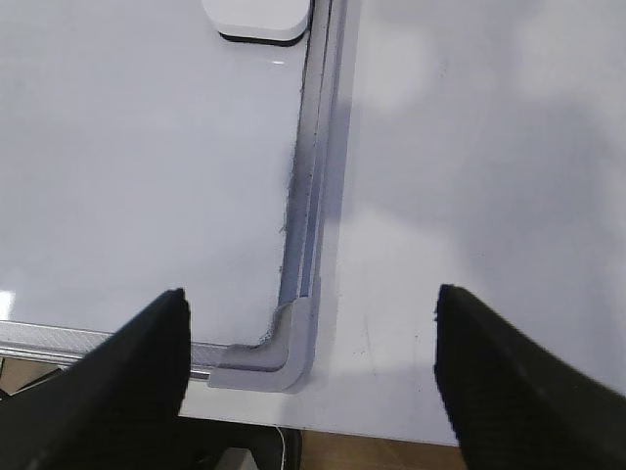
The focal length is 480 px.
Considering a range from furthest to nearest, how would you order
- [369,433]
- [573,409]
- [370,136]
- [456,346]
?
1. [370,136]
2. [369,433]
3. [456,346]
4. [573,409]

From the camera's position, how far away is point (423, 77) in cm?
30.0

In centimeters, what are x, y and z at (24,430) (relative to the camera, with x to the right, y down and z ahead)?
(-3.9, 2.9, 6.5)

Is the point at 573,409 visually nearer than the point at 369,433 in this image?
Yes

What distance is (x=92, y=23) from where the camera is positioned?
307 mm

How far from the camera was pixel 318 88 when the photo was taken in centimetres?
29.3

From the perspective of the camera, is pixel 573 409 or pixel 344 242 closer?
pixel 573 409

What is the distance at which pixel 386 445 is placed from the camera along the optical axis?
0.841 feet

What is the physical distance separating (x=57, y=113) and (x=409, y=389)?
0.854 ft

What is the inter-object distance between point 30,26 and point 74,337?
0.649 feet

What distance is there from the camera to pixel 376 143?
0.291 metres

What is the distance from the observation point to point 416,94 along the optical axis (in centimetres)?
29.8

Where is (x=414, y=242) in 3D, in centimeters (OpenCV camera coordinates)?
(5.7, 1.5, 27.7)

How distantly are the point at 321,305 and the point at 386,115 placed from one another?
0.401 feet

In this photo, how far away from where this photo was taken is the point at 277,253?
0.270 meters

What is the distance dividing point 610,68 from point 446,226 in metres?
0.148

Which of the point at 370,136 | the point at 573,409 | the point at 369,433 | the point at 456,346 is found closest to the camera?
the point at 573,409

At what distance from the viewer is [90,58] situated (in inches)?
11.85

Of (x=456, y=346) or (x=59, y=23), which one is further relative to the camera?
(x=59, y=23)

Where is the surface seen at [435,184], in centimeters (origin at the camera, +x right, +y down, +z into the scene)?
(7.1, -1.9, 28.5)

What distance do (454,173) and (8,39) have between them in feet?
0.951

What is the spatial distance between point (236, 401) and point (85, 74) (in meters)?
0.215

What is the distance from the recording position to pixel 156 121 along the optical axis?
0.291 metres
